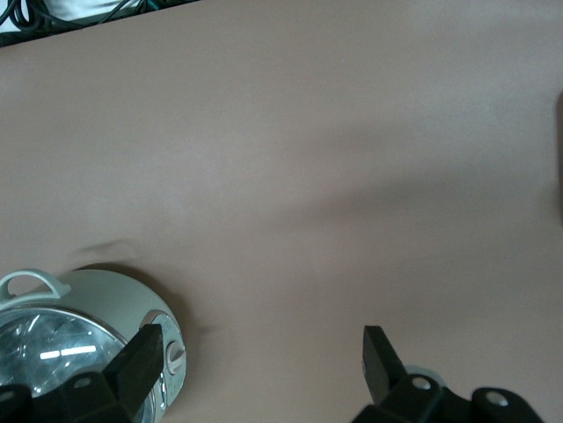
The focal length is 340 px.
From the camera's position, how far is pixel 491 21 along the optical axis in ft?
1.496

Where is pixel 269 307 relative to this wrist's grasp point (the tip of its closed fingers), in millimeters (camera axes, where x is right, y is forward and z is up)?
(-12, 353, -78)

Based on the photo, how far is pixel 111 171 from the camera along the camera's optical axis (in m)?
0.484

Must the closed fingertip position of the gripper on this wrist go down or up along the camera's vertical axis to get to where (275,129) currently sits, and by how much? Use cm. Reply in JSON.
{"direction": "up", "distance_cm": 18.1}

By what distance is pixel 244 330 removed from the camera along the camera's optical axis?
0.523 m

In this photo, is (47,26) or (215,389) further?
(215,389)

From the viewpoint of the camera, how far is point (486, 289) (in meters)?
0.513

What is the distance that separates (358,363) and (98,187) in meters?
0.471

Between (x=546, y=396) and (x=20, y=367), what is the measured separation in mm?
775

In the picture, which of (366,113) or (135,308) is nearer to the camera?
(135,308)

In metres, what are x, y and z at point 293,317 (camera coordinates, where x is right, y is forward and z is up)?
(0.014, 0.519, -0.156)

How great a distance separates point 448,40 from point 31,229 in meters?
0.650

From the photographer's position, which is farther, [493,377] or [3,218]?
[493,377]

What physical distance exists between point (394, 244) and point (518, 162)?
21.1cm

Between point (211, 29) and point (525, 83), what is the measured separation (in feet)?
1.435

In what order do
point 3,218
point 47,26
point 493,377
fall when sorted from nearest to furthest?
point 47,26 → point 3,218 → point 493,377

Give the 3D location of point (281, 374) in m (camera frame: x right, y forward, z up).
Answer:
(-0.004, 0.534, -0.249)

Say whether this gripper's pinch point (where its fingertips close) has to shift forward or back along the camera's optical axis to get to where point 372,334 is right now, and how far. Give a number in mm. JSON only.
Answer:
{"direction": "back", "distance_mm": 26}

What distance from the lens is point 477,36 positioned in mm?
458

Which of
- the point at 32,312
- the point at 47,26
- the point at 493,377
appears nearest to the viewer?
the point at 32,312

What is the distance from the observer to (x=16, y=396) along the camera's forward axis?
0.097 metres

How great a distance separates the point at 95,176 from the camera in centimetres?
48.6

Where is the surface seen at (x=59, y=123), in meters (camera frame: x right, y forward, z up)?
(-0.316, 0.474, 0.128)

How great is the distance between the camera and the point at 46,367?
0.463 metres

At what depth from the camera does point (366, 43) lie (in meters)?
0.459

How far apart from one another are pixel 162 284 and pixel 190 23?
37.0 cm

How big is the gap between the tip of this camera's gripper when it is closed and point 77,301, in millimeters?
320
